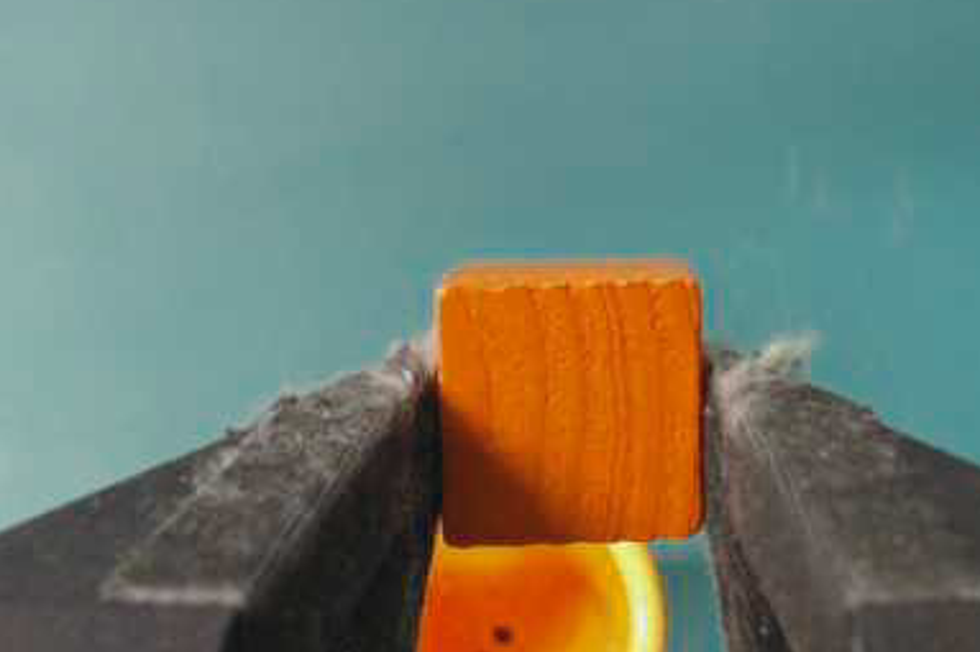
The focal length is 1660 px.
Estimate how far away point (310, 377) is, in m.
0.35
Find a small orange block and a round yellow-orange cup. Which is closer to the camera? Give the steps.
Small orange block: at (569, 359), depth ≈ 14.2 cm
Round yellow-orange cup: at (541, 635), depth ≈ 31.0 cm
Depths: 14.2 < 31.0
Closer: small orange block
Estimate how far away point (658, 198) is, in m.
0.37
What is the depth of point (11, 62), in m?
0.37
